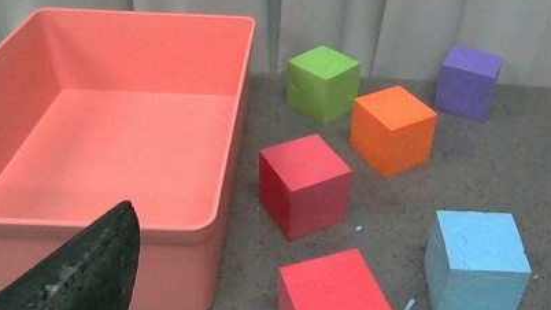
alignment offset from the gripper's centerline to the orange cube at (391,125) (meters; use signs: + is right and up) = [0.07, -0.20]
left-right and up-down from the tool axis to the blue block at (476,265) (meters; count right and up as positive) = [0.11, -0.21]
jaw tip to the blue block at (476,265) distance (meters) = 0.31
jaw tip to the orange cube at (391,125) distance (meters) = 0.44
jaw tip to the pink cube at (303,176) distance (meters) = 0.36
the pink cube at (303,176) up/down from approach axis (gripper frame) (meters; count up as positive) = -0.20
